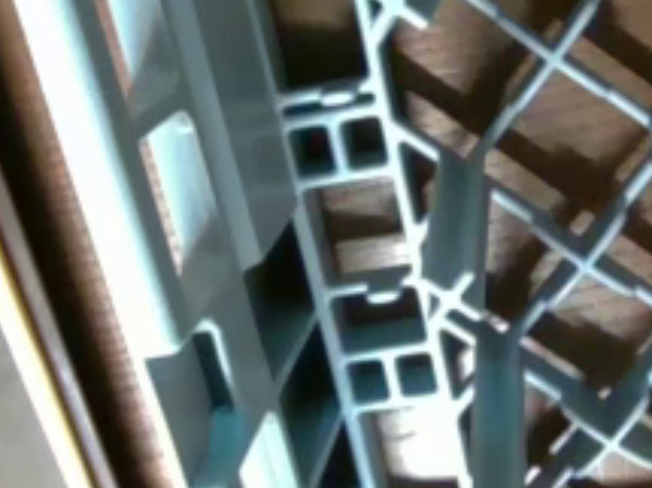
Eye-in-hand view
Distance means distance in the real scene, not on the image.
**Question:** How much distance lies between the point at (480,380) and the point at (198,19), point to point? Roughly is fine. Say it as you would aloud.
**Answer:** four inches

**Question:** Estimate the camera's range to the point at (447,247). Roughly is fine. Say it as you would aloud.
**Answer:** eight inches

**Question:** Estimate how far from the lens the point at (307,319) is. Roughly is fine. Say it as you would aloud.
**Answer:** ten inches

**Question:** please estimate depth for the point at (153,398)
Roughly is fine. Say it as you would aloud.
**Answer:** seven inches

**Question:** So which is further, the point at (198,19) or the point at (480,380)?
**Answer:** the point at (480,380)

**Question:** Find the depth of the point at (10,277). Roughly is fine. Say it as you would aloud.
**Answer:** twelve inches

